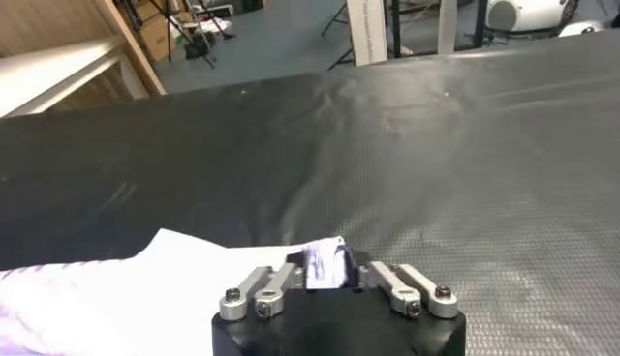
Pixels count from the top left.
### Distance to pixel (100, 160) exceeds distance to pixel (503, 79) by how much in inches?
Depth difference is 2.5 inches.

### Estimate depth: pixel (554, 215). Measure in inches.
8.7 inches or so.

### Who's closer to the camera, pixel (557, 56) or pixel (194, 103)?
That's pixel (557, 56).

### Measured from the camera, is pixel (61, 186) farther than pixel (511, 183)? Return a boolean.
true

